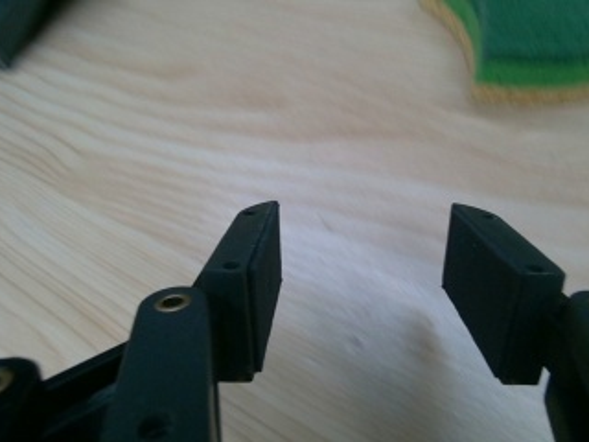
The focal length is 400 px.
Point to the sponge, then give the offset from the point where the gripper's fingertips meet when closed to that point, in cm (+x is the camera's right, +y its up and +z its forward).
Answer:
(558, 41), offset (8.2, 7.5, 3.3)

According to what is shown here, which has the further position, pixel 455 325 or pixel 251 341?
pixel 455 325

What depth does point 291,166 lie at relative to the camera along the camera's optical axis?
0.159 m

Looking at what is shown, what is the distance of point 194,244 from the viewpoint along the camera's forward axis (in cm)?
14.5

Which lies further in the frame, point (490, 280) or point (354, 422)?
point (354, 422)

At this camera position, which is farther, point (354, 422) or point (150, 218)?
point (150, 218)

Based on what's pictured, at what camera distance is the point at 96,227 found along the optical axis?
0.153 m

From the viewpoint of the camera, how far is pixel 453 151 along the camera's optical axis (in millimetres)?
155

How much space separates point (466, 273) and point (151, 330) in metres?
0.065

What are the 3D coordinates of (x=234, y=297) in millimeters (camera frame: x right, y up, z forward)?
(-10, -14, 73)

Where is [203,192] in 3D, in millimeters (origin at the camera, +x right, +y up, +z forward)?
(-34, 11, 157)

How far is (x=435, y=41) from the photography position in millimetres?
194

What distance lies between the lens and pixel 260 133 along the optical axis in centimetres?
17.0

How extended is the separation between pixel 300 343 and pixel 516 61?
131 mm

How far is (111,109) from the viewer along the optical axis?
188 mm

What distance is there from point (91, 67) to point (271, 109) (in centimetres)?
9.9

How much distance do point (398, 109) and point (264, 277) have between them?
0.118 metres

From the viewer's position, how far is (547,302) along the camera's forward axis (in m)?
0.067
